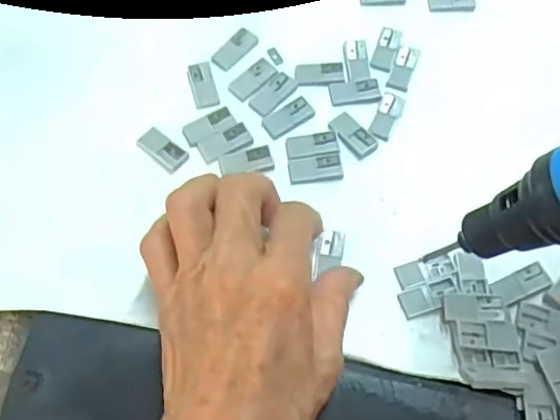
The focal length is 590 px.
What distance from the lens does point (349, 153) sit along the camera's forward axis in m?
0.31

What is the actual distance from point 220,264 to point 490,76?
201 millimetres

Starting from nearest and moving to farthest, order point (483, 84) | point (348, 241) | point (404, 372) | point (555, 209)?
point (555, 209) → point (404, 372) → point (348, 241) → point (483, 84)

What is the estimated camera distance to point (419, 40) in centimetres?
34.8

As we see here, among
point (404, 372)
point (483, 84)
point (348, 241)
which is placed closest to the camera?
point (404, 372)

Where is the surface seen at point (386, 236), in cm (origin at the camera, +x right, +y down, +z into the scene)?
(5.3, 1.3, 29.5)

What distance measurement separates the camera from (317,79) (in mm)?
334

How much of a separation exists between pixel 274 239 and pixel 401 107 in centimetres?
13.9

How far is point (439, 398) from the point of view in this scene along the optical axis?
9.90 inches

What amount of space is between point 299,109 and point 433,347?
144mm

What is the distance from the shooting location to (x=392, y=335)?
0.27 m

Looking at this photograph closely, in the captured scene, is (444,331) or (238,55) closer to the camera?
(444,331)

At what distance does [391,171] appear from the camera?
1.020ft

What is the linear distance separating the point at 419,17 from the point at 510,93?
76 mm

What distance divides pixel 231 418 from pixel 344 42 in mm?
230

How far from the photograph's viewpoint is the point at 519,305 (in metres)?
0.28

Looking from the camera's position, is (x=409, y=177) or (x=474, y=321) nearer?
(x=474, y=321)

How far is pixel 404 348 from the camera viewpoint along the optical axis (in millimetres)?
266

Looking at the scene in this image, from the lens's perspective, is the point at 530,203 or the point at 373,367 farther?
the point at 373,367

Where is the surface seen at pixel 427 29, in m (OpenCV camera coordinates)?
(0.089, -0.108, 0.353)

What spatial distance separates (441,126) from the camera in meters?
0.32

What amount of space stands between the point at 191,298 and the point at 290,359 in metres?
0.04

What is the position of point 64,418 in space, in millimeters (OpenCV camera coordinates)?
(-90, 87, 246)
